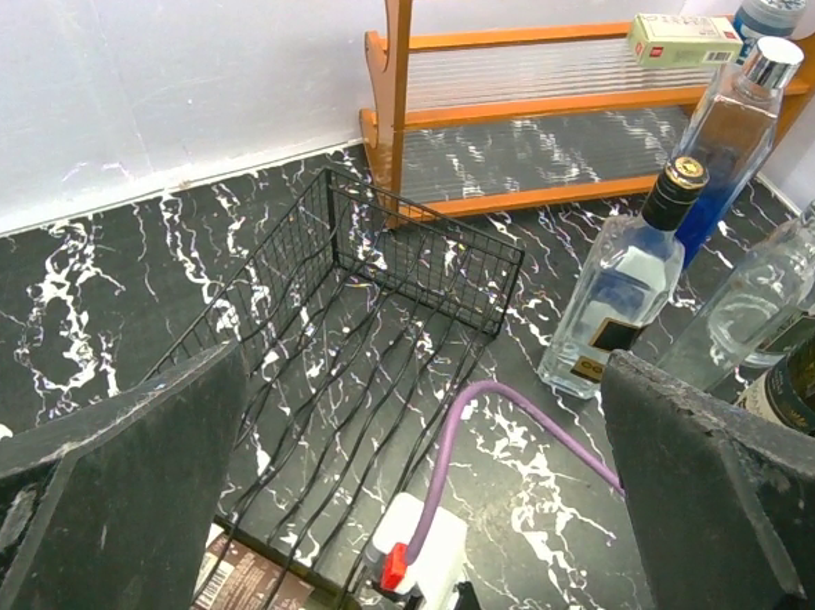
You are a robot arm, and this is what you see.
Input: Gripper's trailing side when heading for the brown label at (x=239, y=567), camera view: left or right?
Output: right
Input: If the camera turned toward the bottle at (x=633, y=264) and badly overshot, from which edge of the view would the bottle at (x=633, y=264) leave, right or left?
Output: left
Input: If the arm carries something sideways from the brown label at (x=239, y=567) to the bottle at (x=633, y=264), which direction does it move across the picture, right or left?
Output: right
